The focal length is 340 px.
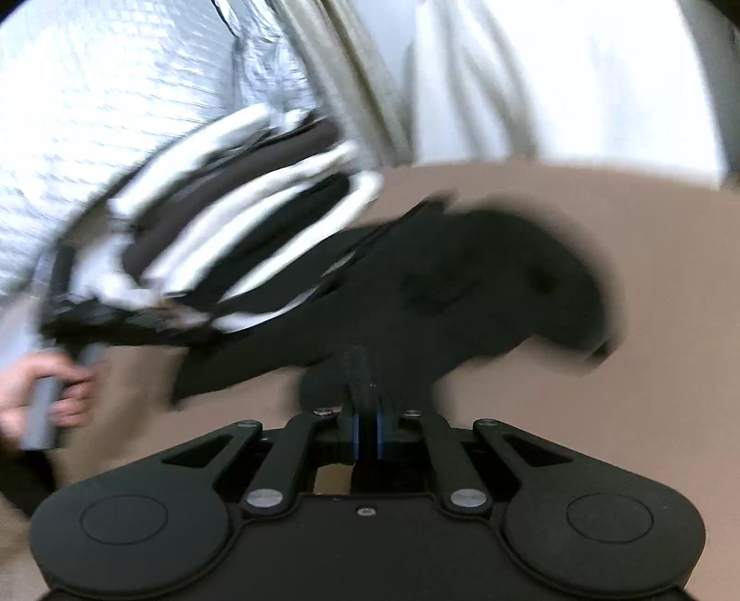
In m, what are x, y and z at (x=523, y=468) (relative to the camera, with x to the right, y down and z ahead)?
(0.035, 0.032, 0.064)

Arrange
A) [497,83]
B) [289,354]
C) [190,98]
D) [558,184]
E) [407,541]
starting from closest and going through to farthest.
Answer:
[407,541]
[289,354]
[558,184]
[497,83]
[190,98]

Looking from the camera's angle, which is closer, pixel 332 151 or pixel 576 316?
pixel 576 316

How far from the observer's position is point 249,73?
3.008ft

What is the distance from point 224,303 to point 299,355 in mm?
175

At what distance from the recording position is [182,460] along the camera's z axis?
0.070 m

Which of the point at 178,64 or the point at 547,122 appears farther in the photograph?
the point at 178,64

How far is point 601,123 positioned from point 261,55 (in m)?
1.074

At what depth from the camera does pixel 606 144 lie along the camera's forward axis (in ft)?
1.573

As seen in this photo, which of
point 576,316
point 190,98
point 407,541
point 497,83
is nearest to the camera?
point 407,541

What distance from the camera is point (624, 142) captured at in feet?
1.480

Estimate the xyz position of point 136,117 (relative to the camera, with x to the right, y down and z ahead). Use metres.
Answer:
(-0.678, -0.611, 0.709)

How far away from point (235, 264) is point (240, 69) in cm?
96.0

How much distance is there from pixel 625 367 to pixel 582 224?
22.0cm

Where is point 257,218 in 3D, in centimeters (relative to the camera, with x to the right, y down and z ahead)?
(-15.5, -15.1, 46.4)

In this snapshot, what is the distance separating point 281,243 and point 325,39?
3.166 feet

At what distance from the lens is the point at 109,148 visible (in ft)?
2.266

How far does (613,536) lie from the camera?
3.8 cm

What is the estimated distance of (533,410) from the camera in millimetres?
195

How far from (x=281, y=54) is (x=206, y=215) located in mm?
913

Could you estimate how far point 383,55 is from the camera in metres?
1.030

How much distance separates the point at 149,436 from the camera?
0.320 m

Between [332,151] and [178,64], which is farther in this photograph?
[178,64]
